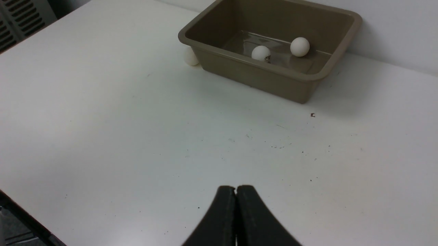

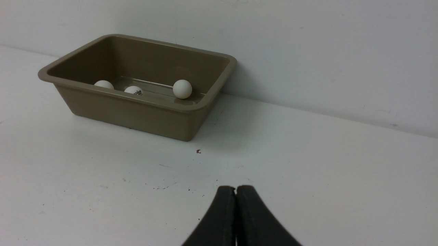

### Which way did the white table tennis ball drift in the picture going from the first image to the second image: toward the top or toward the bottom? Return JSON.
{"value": "toward the bottom"}

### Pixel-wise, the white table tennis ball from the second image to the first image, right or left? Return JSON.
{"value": "right"}

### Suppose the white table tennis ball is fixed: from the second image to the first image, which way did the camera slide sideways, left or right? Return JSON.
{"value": "left"}

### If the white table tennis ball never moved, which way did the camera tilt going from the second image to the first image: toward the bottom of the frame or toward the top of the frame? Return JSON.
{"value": "toward the bottom of the frame"}

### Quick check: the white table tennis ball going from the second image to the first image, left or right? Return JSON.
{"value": "right"}

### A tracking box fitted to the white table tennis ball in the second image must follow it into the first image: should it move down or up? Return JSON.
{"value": "up"}

